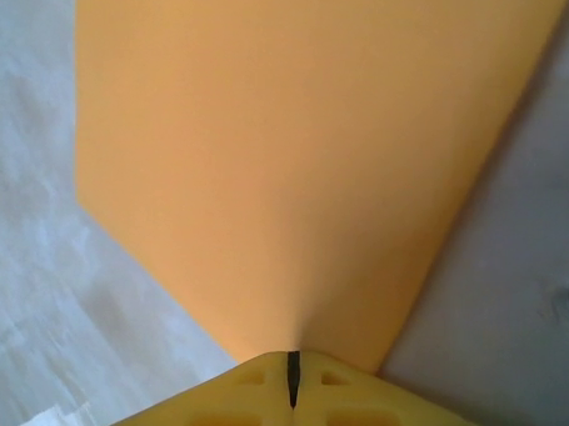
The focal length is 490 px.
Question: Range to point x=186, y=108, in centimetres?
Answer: Approximately 9.8 cm

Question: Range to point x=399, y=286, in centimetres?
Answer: Approximately 7.6 cm

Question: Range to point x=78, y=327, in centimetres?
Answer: Approximately 17.0 cm

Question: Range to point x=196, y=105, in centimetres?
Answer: Approximately 9.5 cm

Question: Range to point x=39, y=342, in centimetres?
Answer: Approximately 20.4 cm

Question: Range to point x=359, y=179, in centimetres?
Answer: Approximately 7.5 cm

